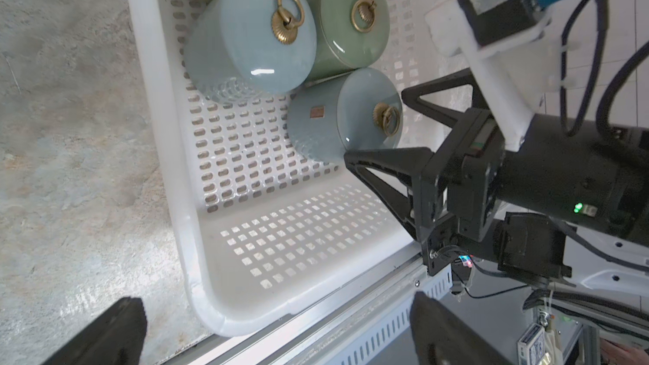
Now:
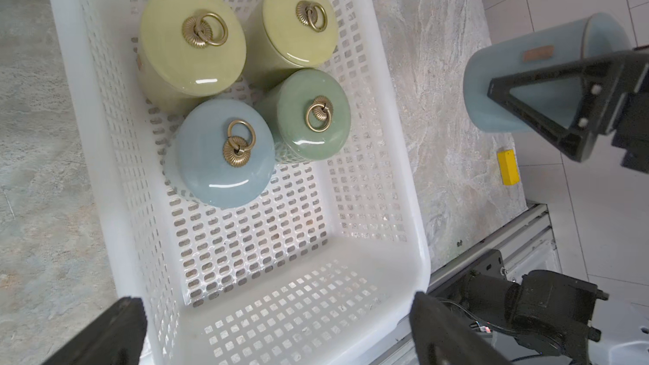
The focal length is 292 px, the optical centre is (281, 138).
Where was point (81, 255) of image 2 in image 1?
[98, 144]
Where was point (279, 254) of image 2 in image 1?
[294, 173]
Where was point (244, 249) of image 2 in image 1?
[261, 162]
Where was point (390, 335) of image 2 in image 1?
[389, 259]
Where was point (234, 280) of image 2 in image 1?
[248, 191]
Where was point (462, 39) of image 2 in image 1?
out of view
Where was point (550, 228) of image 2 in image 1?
hidden
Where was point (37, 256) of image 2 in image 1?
[47, 138]
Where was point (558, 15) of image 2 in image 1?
out of view
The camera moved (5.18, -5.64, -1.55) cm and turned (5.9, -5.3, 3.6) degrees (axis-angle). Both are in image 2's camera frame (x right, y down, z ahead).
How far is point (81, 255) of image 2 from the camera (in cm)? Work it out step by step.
In image 1: (98, 144)
Lens distortion: small, but non-square pixels can throw off triangulation
Depth by eye: about 24.6 cm
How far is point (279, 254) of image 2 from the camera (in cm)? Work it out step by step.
In image 1: (294, 173)
Lens distortion: small, but non-square pixels can throw off triangulation
Depth by eye: about 32.8 cm
